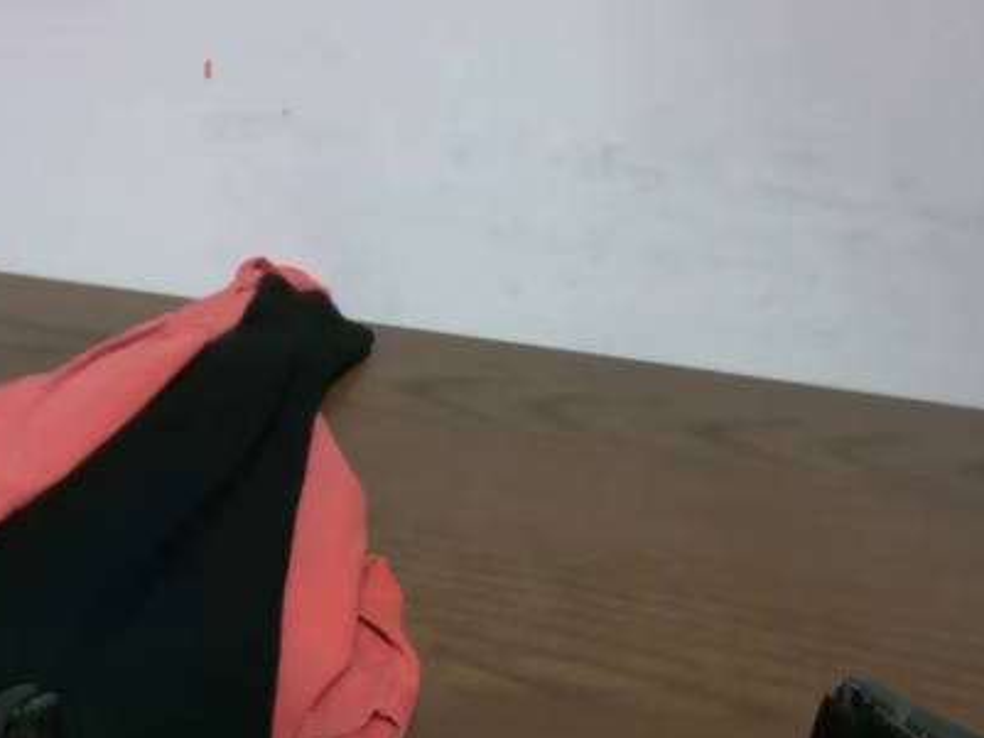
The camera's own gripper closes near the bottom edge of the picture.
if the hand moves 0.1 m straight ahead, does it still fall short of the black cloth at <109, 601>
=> yes
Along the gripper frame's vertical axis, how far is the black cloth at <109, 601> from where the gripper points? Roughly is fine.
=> Go 11 cm down.
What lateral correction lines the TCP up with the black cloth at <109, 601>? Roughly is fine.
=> 12 cm left, more or less.
